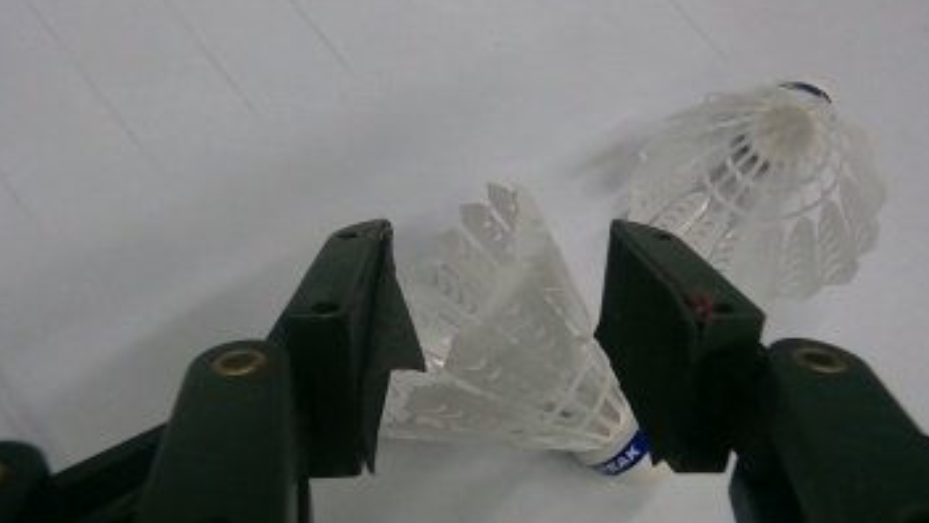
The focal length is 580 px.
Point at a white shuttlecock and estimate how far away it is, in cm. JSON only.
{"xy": [756, 180], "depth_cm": 19.1}
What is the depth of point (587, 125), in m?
0.186
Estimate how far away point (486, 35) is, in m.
0.186
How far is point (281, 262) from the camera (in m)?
0.150
